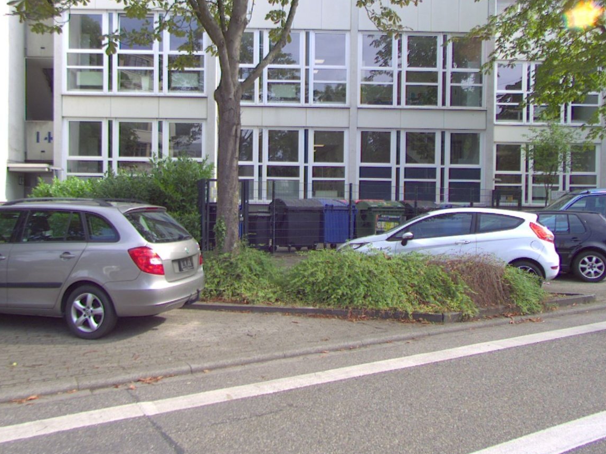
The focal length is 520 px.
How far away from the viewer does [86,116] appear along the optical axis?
1790 cm

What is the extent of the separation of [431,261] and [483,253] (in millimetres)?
828

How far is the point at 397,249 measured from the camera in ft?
31.5

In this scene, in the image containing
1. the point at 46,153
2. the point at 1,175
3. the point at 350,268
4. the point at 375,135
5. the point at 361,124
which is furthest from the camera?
the point at 375,135

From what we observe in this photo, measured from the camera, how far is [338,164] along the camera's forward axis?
21108 mm

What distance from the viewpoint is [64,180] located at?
631 inches

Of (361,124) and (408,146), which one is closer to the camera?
(361,124)

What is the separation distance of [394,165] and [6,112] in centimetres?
1435

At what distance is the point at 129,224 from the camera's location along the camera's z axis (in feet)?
18.4

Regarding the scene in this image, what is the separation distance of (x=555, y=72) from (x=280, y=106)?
1002 centimetres

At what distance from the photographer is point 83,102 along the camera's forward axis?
58.3 ft

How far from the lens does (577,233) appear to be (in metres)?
11.2

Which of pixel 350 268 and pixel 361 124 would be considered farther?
pixel 361 124

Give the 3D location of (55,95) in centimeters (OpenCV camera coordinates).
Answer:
(-875, -449, 1760)

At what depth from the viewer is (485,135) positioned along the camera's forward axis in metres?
24.1

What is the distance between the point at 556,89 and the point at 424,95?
4.91 m

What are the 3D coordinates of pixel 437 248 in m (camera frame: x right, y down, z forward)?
(2.32, 0.35, 9.44)

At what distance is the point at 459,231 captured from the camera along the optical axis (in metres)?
10.8

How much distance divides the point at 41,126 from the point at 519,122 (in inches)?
827

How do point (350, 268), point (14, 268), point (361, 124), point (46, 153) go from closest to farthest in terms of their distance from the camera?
point (14, 268)
point (350, 268)
point (46, 153)
point (361, 124)

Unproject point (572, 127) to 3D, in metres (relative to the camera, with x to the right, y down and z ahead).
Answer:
(12.57, -4.54, 25.86)

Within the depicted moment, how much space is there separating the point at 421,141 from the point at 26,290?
875 inches

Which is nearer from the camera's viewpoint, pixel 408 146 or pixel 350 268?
pixel 350 268
